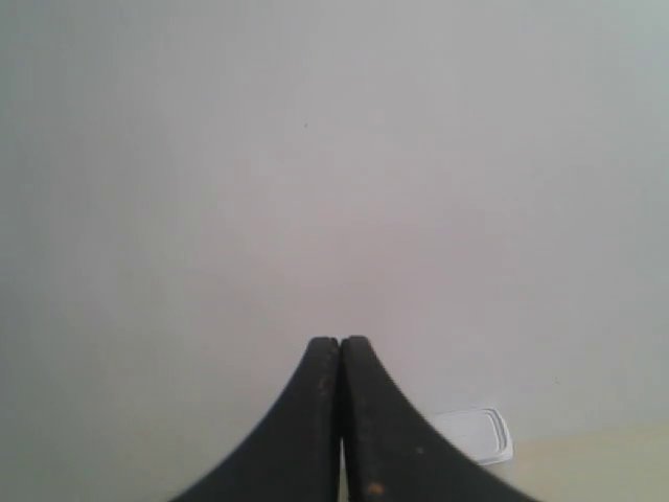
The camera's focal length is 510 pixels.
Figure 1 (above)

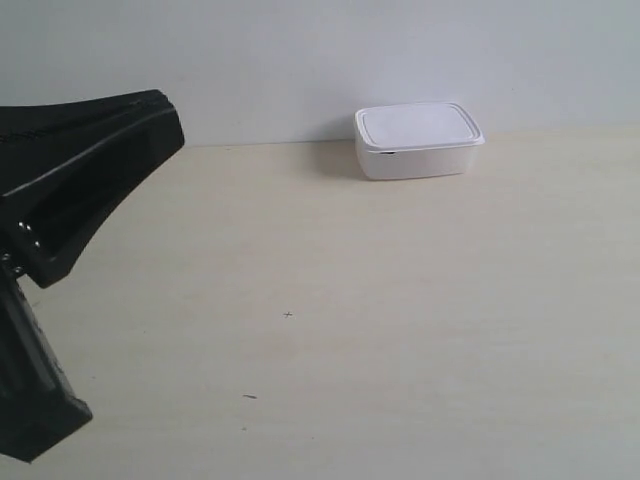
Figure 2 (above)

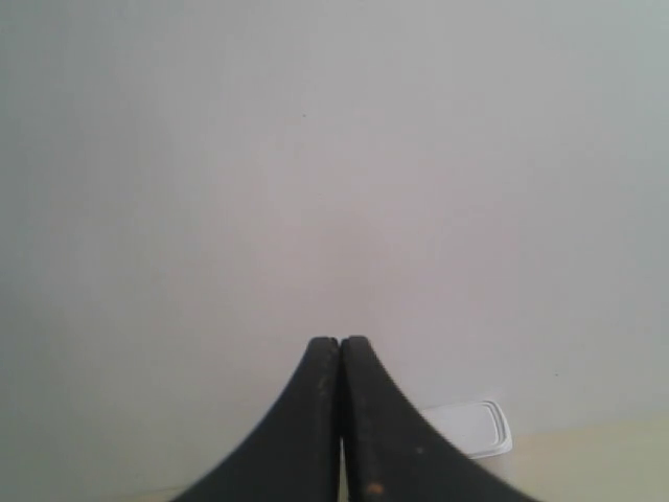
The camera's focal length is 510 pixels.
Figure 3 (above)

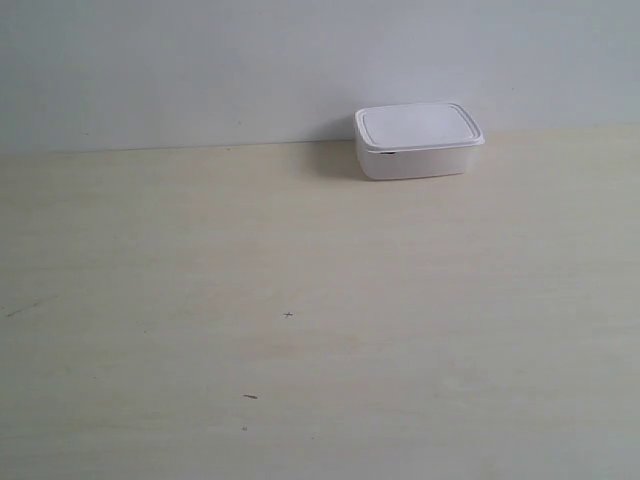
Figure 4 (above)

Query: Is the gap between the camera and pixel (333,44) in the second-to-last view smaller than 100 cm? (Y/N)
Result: Y
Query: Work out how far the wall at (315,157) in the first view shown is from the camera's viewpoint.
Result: Close to 68.5 cm.
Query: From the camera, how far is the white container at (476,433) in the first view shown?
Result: It's roughly 68.2 cm from the lens.
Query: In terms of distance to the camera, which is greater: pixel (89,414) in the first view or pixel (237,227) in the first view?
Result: That would be pixel (89,414) in the first view.
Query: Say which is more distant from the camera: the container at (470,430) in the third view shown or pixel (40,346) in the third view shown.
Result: Pixel (40,346) in the third view shown is the more distant one.
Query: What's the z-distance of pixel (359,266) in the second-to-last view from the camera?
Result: Close to 71.5 cm.
